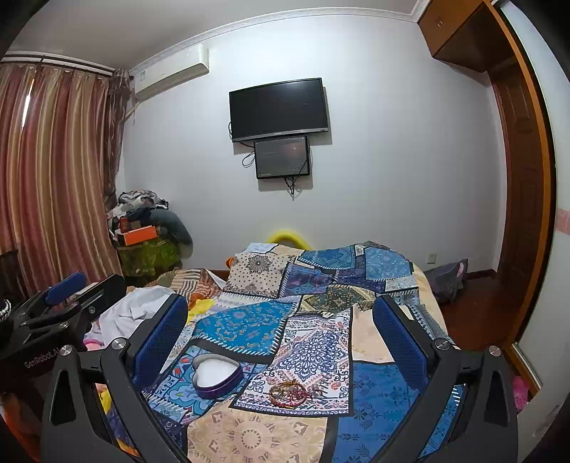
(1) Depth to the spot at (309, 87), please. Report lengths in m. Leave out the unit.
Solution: 1.35
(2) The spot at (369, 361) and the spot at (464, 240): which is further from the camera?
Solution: spot at (464, 240)
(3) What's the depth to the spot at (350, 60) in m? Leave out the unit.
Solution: 1.26
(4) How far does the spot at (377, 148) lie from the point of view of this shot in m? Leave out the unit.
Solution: 1.42
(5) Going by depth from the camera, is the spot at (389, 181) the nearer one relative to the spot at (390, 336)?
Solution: Nope.
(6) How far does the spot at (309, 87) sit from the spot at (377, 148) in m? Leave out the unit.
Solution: 0.67
